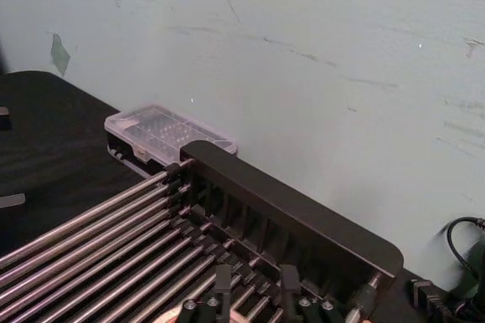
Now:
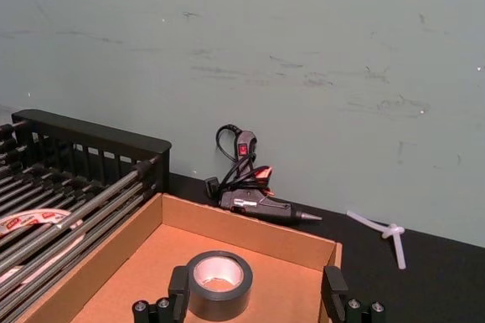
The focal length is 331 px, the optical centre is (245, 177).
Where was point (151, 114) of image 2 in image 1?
[347, 165]
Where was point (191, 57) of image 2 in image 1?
[449, 109]
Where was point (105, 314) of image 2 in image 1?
out of view
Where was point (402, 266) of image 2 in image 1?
out of view
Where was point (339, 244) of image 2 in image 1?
out of view
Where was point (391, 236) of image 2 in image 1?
out of view
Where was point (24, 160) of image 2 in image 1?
[184, 201]
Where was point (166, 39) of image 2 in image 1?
[412, 75]
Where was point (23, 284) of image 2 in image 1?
out of view
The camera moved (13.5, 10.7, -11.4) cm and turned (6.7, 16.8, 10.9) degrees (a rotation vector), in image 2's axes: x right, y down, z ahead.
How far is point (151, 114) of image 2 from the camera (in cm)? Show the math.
Same point in image 1: (347, 165)
Lens distortion: small
Without the rotation = (347, 165) rotated by (-6.7, -16.8, -10.9) degrees = (247, 194)
Disparity in x = 247 - 151 = 96 px
Pixels from centre = 247 - 245 = 2 px
Depth = (focal length · move right - pixels from centre · move ahead) / disparity = (331 · 13.5 - 2 · (-11.4)) / 96 = (4468.5 - (-22.8)) / 96 = 4491.3 / 96 = 46.8 cm
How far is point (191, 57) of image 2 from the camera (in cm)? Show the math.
Same point in image 1: (449, 109)
Lens distortion: small
Without the rotation = (449, 109) rotated by (-6.7, -16.8, -10.9) degrees = (320, 130)
Disparity in x = 320 - 191 = 129 px
Pixels from centre = 320 - 245 = 75 px
Depth = (focal length · move right - pixels from centre · move ahead) / disparity = (331 · 13.5 - 75 · (-11.4)) / 129 = (4468.5 - (-855)) / 129 = 5323.5 / 129 = 41.3 cm
